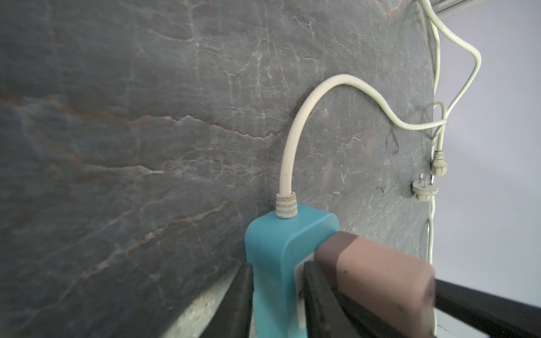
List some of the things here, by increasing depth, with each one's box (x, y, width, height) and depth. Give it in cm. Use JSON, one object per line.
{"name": "blue power strip", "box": [245, 204, 94, 134], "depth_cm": 9.1}
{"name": "white power cable", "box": [277, 74, 169, 144], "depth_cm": 10.9}
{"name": "white power plug", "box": [412, 174, 26, 28], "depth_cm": 29.6}
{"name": "white power plug", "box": [432, 150, 16, 26], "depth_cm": 38.5}

